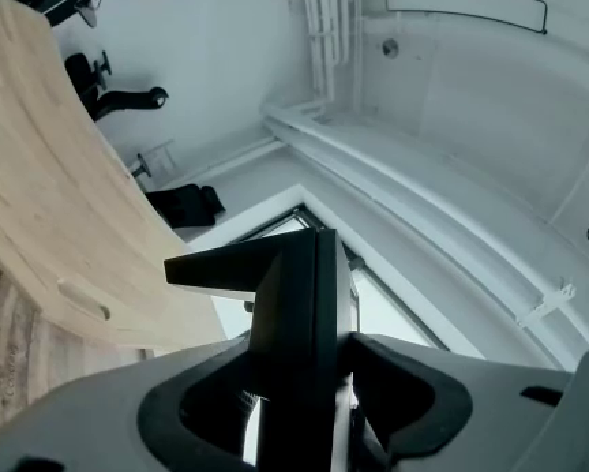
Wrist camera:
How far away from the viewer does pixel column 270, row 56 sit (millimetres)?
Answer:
Maybe 2040 mm.
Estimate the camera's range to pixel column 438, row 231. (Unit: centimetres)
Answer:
Close to 110.7 cm.
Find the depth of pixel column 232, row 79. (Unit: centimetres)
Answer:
It's about 202.5 cm away.
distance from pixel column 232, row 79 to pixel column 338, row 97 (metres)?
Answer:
approx 1.386 m
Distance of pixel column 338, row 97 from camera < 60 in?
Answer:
No
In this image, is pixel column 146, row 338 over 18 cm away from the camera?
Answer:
Yes
